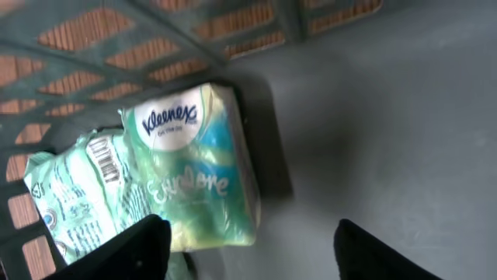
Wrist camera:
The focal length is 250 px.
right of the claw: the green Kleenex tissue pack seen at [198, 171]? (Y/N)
N
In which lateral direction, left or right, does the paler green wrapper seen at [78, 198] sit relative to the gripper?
left
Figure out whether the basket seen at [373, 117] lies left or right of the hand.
right
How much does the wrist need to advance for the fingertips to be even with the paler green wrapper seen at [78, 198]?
4.1 cm
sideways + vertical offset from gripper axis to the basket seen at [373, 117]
5.8 cm to the right, 3.1 cm up
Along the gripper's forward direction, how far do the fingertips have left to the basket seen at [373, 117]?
3.8 cm
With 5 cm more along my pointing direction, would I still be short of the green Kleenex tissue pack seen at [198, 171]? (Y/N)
N
